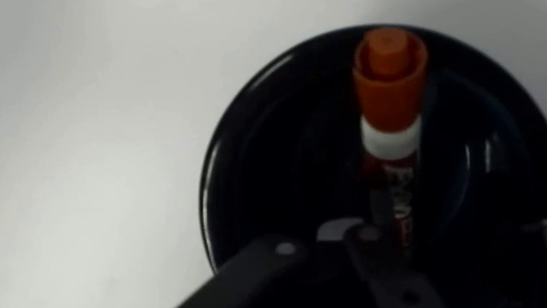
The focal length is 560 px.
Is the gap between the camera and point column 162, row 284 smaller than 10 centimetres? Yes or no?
No
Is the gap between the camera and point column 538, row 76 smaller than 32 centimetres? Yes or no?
Yes
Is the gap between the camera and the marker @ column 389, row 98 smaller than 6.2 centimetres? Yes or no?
No
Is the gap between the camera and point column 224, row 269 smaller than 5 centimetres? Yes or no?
No
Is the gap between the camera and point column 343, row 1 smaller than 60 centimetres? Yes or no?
Yes
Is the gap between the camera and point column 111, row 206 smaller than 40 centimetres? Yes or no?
Yes
